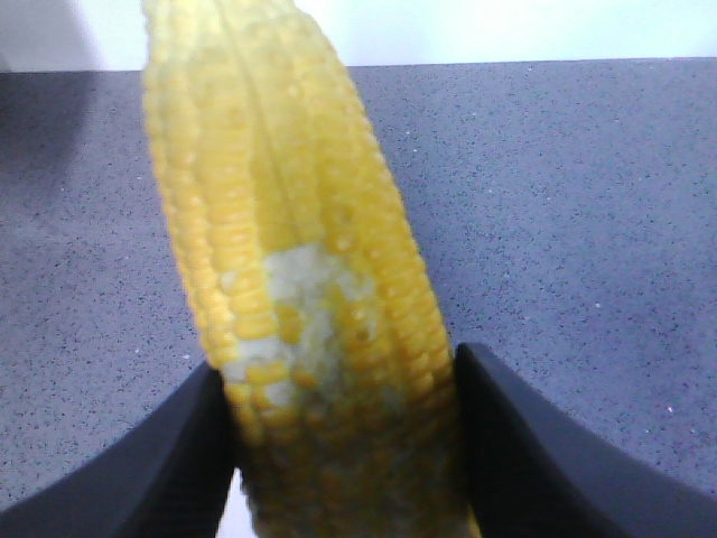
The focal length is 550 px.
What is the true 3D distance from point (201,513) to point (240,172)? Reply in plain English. Somewhere around 2.2 inches.
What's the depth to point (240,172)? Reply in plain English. It's roughly 3.6 inches from the lens.
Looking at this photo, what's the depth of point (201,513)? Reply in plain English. 3.5 inches or so.
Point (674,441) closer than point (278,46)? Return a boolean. false
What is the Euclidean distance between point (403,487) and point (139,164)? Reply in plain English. That's roughly 19.3 inches.
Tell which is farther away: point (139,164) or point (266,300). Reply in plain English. Farther: point (139,164)
